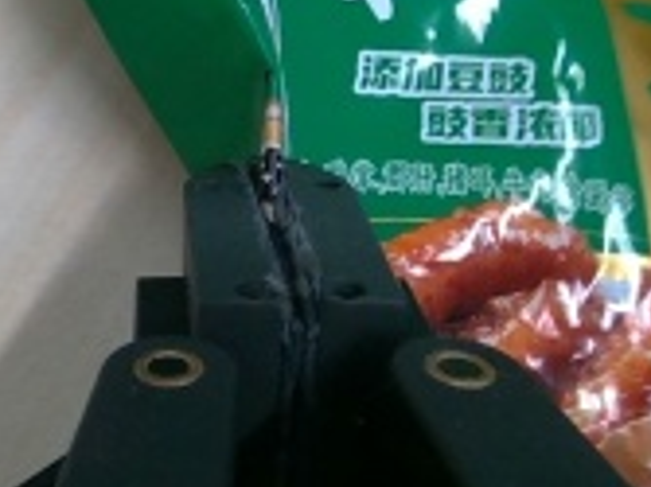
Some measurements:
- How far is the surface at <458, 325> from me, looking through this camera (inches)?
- approx. 4 inches
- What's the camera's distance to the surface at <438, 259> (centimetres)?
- approx. 10 centimetres
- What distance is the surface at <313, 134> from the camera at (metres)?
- approx. 0.11 metres
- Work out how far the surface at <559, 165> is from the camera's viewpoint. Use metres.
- approx. 0.11 metres
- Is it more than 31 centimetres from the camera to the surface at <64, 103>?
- no
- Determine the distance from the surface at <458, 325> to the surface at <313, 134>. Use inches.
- approx. 1 inch
